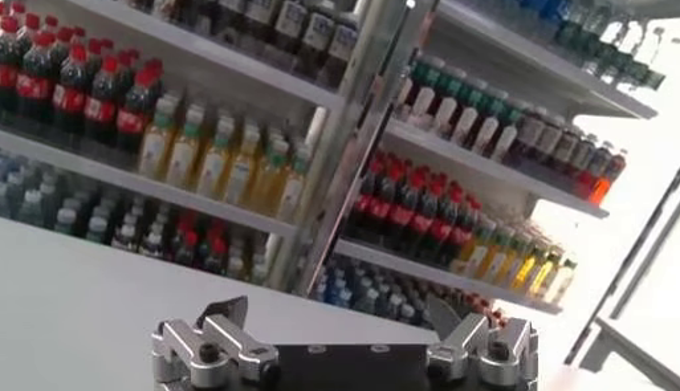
Ranking the spot at (676, 322) and the spot at (651, 1) by depth, the farther comes out as the spot at (676, 322).
The straight-line distance between the spot at (292, 1) and the spot at (651, 1) is 4 feet.
Between the spot at (292, 1) and the spot at (679, 211), the one that lies farther from the camera is the spot at (679, 211).
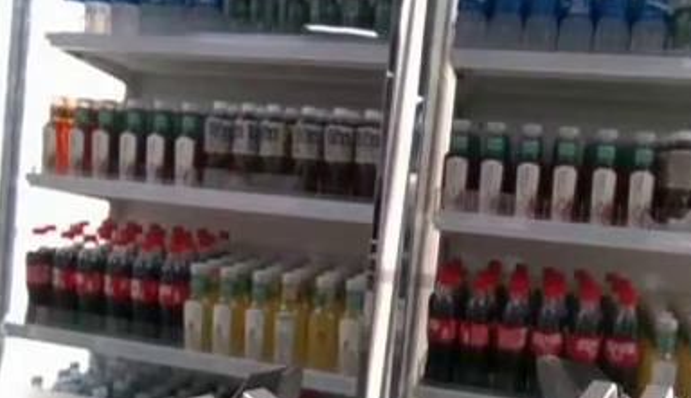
Ranking the spot at (189, 353) and the spot at (67, 62) by depth, the farther comes out as the spot at (67, 62).
The straight-line distance between the spot at (330, 27) and the spot at (15, 317) is 3 feet.
